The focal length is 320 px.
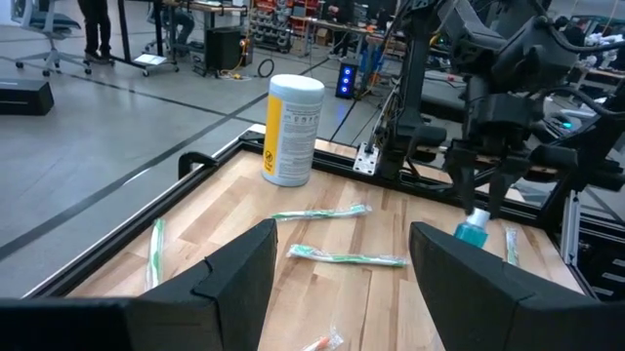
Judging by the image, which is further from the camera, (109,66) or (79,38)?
(79,38)

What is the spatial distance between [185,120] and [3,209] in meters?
1.580

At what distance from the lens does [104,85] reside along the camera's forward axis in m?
3.450

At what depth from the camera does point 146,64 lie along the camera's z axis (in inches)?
155.50

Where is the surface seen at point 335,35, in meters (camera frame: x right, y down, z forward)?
(0.334, -2.368, 5.201)

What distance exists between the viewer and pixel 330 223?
59.0cm

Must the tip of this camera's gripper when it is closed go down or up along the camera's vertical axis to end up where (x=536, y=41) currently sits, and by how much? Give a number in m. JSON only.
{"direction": "up", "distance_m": 0.173}

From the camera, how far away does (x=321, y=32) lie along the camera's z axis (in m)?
5.428

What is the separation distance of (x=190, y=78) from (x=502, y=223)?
4.244m

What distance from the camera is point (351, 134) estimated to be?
3.380 metres

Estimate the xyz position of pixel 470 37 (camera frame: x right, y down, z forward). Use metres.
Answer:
(0.218, -0.199, 0.441)

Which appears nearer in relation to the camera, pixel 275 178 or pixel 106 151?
pixel 275 178

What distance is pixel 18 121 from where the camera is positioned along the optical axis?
2.479 metres

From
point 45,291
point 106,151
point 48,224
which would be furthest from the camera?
point 106,151

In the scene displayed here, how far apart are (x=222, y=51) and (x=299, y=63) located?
1.415 metres

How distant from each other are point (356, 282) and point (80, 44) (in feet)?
17.813

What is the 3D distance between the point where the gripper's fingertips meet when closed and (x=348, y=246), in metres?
0.447

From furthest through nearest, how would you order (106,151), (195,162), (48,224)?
(106,151) > (48,224) > (195,162)

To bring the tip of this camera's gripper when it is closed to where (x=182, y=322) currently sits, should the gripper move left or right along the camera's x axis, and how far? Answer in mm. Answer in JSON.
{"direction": "left", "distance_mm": 30}

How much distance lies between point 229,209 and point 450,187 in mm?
490

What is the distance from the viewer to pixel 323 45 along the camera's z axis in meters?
5.514

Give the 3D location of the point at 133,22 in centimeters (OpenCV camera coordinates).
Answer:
(-267.1, -229.5, 459.8)

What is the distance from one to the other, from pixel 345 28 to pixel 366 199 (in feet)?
14.583

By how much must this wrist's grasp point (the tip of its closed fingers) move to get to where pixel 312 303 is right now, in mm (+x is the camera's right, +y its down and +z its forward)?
(-13, 151, 321)

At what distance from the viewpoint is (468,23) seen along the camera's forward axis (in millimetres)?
473

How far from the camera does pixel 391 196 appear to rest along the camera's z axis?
0.711 m

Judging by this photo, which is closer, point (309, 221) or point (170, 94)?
point (309, 221)
